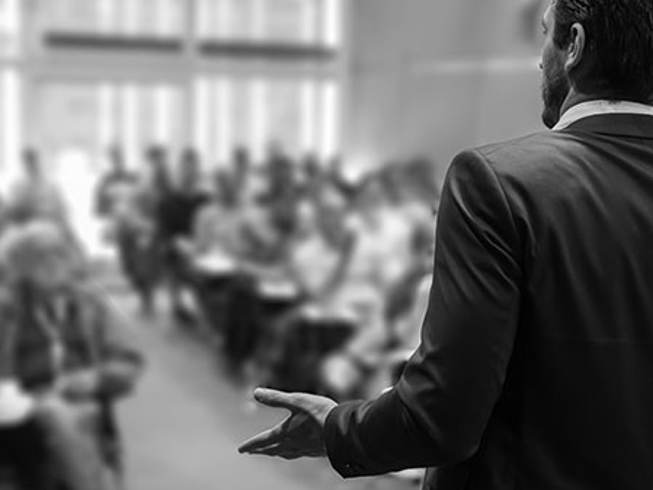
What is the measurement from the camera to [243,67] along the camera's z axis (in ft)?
41.7

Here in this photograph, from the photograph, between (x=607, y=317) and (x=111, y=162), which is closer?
(x=607, y=317)

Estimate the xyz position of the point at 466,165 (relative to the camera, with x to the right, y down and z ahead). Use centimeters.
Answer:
(14, -8, 114)

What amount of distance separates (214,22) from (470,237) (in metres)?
11.9

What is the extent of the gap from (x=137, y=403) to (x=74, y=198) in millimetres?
5583

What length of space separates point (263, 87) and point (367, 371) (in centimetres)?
783

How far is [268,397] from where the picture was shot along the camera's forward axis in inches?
49.6

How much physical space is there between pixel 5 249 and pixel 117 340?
575 millimetres

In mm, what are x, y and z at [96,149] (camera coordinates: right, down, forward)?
(-2517, -1050, 12147)

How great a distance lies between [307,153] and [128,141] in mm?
2006

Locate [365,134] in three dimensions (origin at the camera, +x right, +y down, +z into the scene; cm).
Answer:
(44, -126, 1273)

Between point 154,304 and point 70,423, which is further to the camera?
point 154,304

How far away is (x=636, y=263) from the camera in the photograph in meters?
1.17

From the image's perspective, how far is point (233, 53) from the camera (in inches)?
500

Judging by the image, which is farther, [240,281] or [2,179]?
[2,179]

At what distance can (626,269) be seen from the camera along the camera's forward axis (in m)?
1.16

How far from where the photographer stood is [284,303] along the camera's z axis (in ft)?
22.2

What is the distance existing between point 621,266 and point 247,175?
26.8 feet

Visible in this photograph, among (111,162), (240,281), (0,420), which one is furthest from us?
(111,162)

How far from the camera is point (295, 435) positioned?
4.15 ft

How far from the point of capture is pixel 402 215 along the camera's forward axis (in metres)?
7.14

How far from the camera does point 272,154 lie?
1026 cm

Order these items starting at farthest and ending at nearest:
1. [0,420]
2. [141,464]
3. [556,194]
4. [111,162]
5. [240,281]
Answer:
[111,162] > [240,281] > [141,464] > [0,420] > [556,194]
